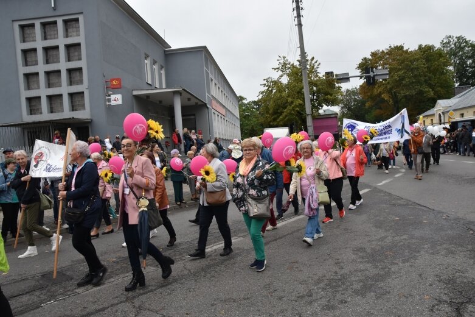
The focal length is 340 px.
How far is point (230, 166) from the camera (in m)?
6.11
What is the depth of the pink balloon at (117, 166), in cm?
610.2
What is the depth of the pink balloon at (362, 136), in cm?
865.6
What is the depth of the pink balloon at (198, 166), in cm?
520.7
